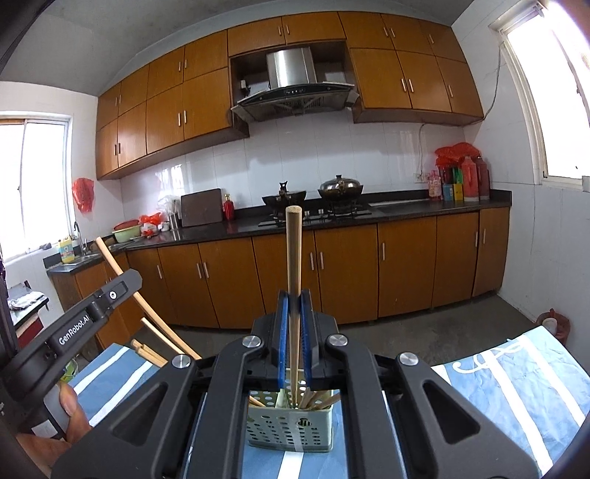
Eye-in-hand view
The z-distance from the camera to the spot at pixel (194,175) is 1913 millimetres.
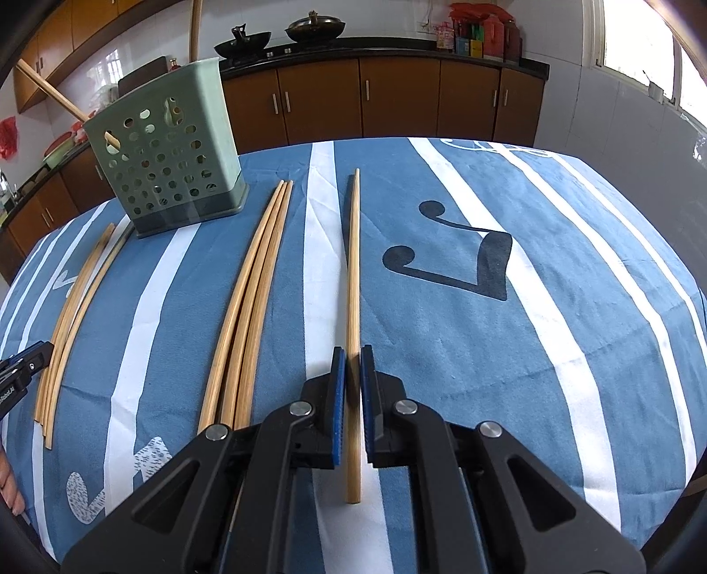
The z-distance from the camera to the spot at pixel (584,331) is 128 millimetres.
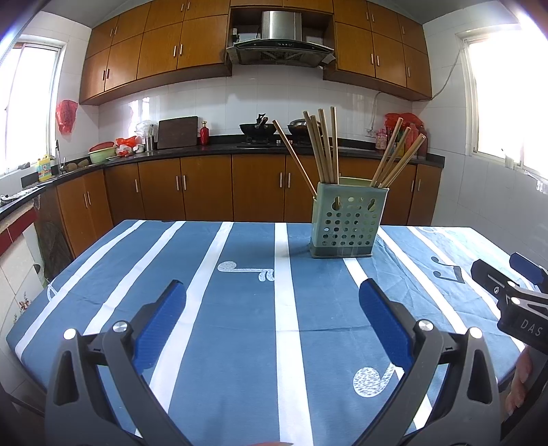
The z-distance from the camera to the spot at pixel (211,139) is 1832 millimetres.
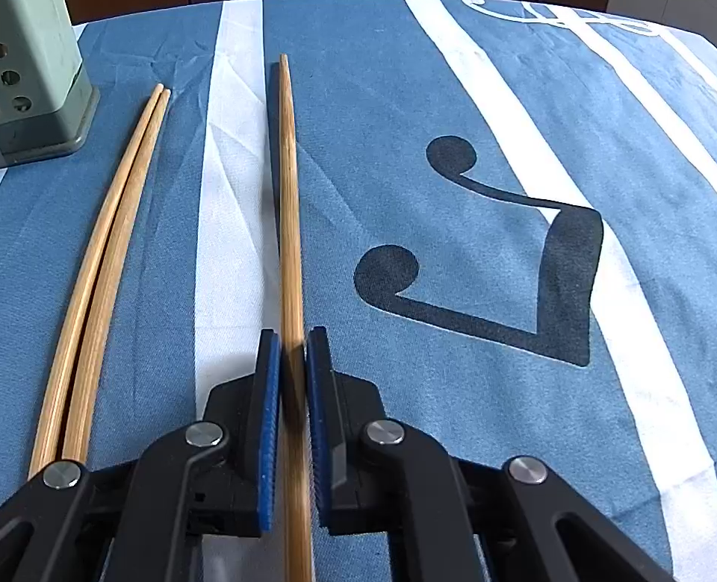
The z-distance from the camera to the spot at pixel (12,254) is 143 millimetres.
